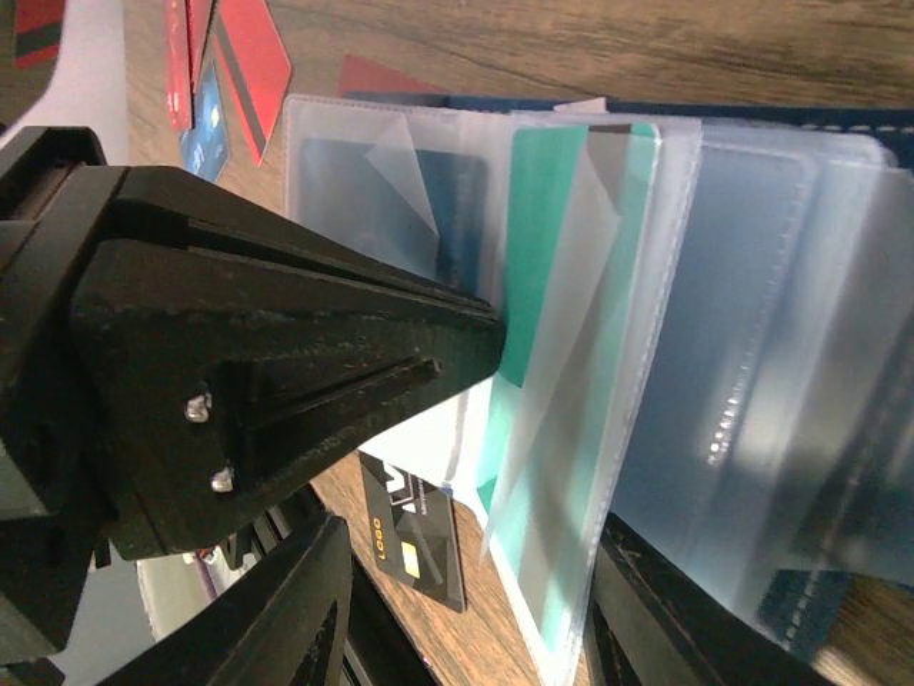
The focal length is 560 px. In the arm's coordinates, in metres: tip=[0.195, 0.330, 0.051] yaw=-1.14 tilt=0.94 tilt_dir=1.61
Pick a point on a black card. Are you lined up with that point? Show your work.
Black card: pixel (410, 515)
Where the gripper would land if lowered straight down: (525, 521)
Offset right in the picture: about -0.075 m
Offset up in the picture: about -0.032 m
Picture right, in the arm's axes = (cos(yaw), sin(yaw)) = (cos(-1.14), sin(-1.14)) = (0.418, -0.909)
Picture up, in the arm's axes = (-sin(yaw), cos(yaw)) = (0.909, 0.418)
Move = offset right * picture right + offset up * picture up = -0.075 * (0.418, -0.909) + (-0.032) * (0.909, 0.418) = (-0.060, 0.055) m
Goal = tip + move = (0.195, 0.330) + (-0.060, 0.055) = (0.135, 0.385) m
Length of the move = sqrt((-0.060)^2 + 0.055^2) = 0.081 m
Lined up (within 0.02 m)? 0.081 >= 0.02, so no
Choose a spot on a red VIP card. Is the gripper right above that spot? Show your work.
Red VIP card: pixel (252, 53)
Where the gripper would land if lowered straight down: (525, 521)
Offset right in the picture: about -0.185 m
Offset up in the picture: about 0.142 m
Picture right, in the arm's axes = (cos(yaw), sin(yaw)) = (cos(-1.14), sin(-1.14)) = (0.418, -0.909)
Picture up, in the arm's axes = (-sin(yaw), cos(yaw)) = (0.909, 0.418)
Move = offset right * picture right + offset up * picture up = -0.185 * (0.418, -0.909) + 0.142 * (0.909, 0.418) = (0.052, 0.228) m
Goal = tip + move = (0.195, 0.330) + (0.052, 0.228) = (0.247, 0.558) m
Length of the move = sqrt(0.052^2 + 0.228^2) = 0.234 m
Lined up (within 0.02 m)? 0.234 >= 0.02, so no
